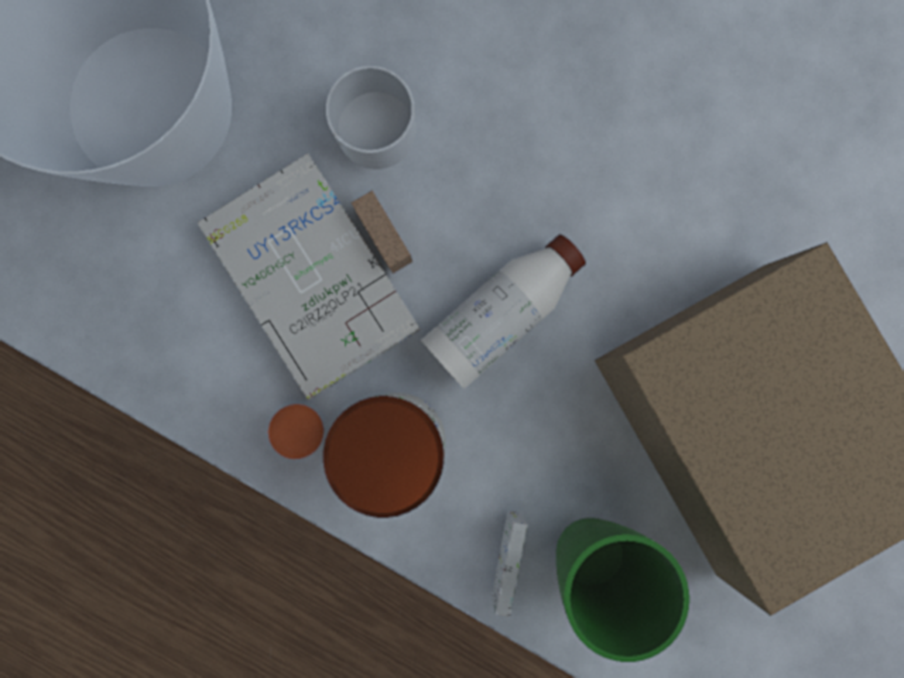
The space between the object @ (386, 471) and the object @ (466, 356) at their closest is 2.7 cm.
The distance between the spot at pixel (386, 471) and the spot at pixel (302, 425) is 10.0 cm.
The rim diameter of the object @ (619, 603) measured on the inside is 6.7 cm.
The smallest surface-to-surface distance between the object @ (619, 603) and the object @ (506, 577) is 2.4 cm.
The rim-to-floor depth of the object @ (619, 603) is 11.0 cm.
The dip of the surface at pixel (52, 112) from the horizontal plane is 77°.
